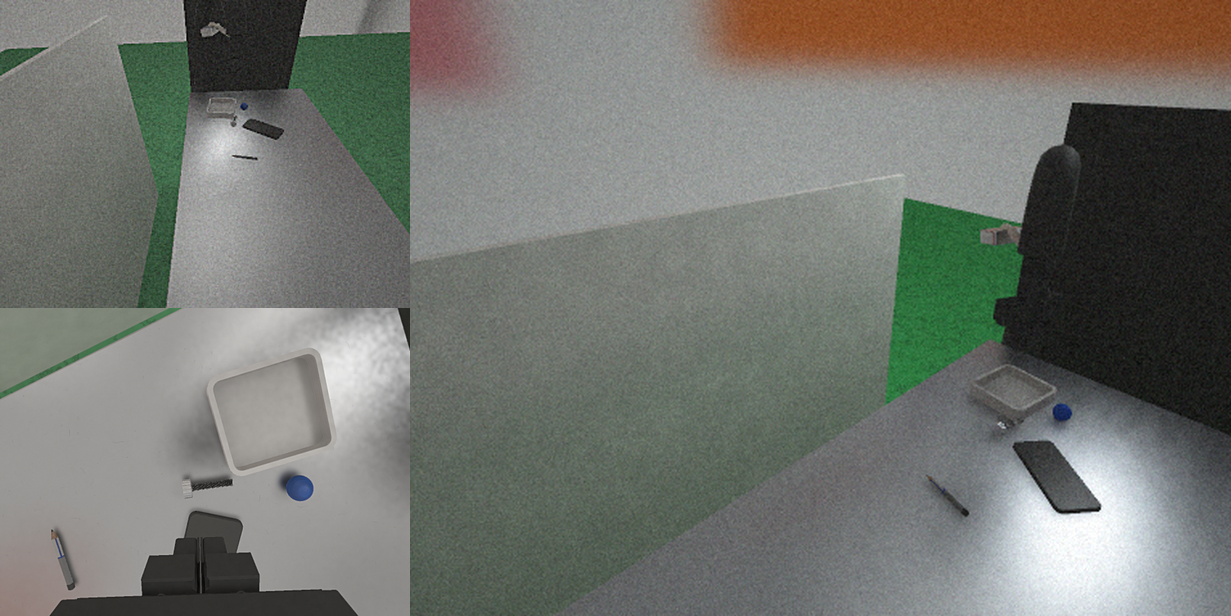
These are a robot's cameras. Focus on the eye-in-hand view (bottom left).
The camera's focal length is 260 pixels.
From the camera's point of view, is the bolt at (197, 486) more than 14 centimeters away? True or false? True
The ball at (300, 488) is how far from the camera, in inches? 12.4 inches
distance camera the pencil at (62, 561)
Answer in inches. 13.6 inches
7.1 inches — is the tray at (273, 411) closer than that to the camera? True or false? False
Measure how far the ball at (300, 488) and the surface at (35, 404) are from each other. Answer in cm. 33.4 centimeters
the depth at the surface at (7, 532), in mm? 345 millimeters
